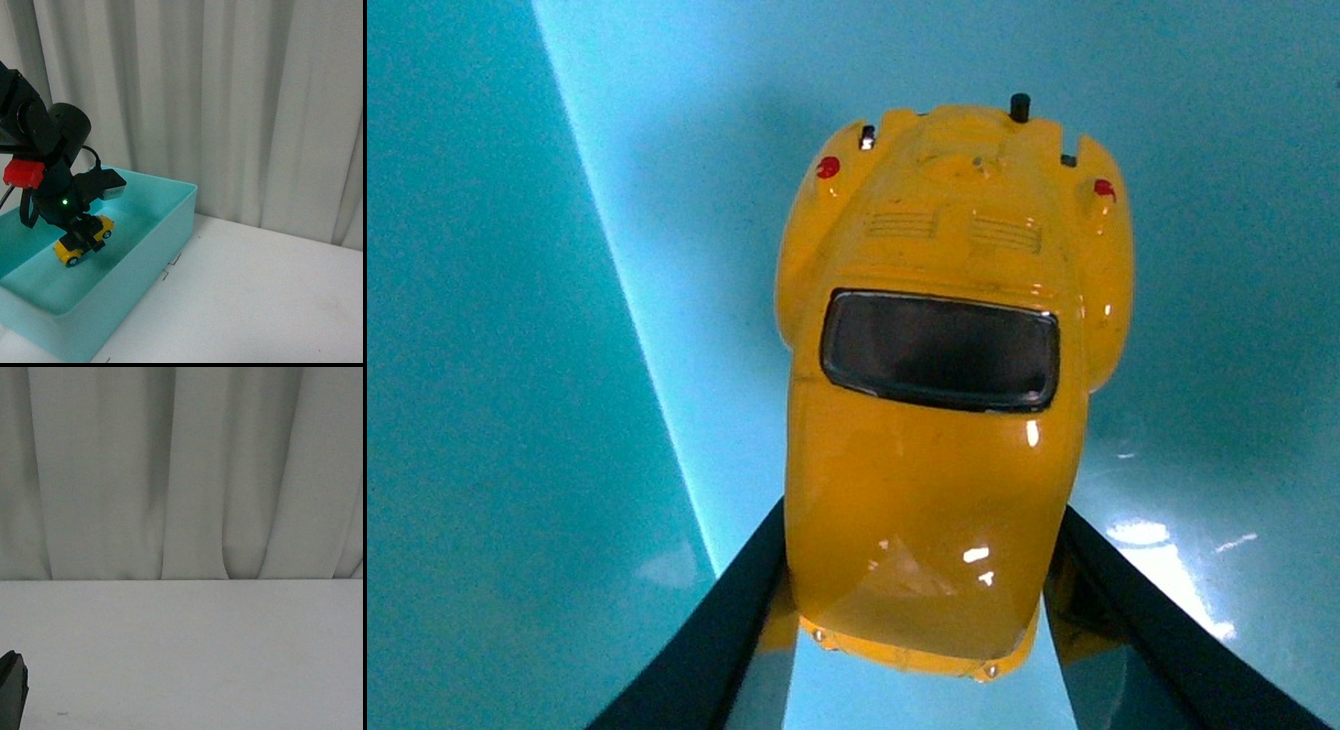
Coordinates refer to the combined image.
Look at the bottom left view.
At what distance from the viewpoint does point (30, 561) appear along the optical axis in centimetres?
56.3

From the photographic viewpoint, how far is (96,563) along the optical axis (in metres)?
0.563

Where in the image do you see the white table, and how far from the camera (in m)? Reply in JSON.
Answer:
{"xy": [124, 617], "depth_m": 0.520}

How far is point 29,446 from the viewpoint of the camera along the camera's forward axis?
0.475 m

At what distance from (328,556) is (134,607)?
0.250 m

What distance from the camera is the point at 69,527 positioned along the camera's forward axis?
1.713 feet

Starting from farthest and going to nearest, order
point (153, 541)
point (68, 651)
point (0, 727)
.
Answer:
point (153, 541)
point (68, 651)
point (0, 727)

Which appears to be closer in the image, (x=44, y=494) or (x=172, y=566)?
(x=44, y=494)

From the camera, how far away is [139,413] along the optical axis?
452mm

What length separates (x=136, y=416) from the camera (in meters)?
0.453

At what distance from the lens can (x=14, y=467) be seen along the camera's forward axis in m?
0.487

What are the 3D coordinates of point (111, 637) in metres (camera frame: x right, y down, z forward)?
(-0.079, 0.100, 0.490)

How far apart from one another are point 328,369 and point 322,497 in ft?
0.456

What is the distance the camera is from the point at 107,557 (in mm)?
558

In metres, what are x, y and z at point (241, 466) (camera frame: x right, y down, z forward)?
(0.065, -0.090, 0.494)

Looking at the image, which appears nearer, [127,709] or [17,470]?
[127,709]

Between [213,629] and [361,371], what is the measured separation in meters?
0.301

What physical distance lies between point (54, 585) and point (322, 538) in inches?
13.46

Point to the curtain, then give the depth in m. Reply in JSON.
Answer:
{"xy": [148, 428], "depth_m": 0.465}
